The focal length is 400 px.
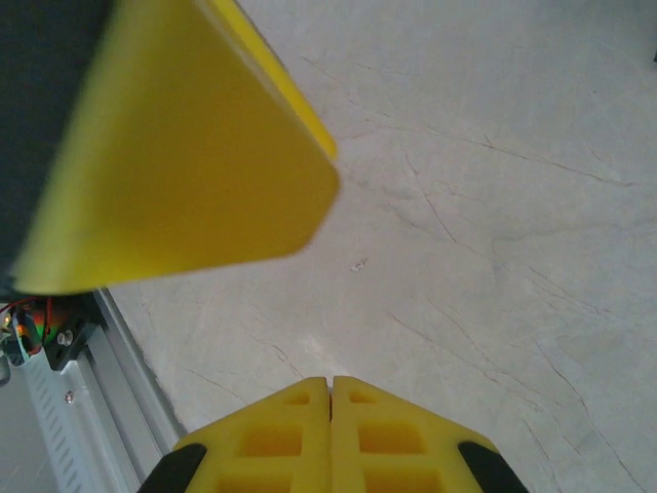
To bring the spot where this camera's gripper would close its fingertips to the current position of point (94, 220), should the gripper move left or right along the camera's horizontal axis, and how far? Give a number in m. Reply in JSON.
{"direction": "left", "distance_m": 0.025}

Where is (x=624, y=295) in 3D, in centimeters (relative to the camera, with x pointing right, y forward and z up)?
(12.1, 16.1, -1.9)

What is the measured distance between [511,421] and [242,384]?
154 millimetres

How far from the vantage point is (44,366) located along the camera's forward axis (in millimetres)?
372

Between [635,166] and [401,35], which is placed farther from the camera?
[401,35]

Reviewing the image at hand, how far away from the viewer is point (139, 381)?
298mm

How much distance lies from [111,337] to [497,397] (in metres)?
0.296

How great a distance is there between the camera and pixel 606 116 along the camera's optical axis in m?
0.177

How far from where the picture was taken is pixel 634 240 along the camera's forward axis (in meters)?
0.163

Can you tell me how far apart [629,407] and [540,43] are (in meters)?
0.169

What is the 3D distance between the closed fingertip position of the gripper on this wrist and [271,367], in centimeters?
15.9

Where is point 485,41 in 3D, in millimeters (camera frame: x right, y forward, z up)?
(86, 214, 110)

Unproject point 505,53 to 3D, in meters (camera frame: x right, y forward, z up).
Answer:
(0.094, 0.207, 0.100)

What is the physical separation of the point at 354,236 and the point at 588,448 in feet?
0.468

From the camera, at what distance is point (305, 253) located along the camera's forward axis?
24.8 centimetres

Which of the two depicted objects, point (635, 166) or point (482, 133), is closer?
point (635, 166)

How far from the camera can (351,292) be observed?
22.6cm

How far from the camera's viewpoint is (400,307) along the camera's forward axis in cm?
20.9

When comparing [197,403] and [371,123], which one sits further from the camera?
[197,403]

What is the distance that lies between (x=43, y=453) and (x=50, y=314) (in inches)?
4.72

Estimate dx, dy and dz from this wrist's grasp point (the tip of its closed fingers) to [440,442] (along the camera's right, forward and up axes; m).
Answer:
(0.017, -0.029, 0.004)

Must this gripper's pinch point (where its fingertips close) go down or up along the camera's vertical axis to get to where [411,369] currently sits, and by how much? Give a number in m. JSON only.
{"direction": "down", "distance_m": 0.025}

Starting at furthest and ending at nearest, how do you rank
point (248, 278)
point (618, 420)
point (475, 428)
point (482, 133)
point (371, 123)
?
point (248, 278)
point (371, 123)
point (482, 133)
point (475, 428)
point (618, 420)

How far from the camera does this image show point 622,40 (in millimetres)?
180

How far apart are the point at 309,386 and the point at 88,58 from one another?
0.231 ft

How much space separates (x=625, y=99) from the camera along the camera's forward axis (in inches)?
6.87

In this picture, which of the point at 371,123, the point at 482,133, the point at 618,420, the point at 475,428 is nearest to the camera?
the point at 618,420
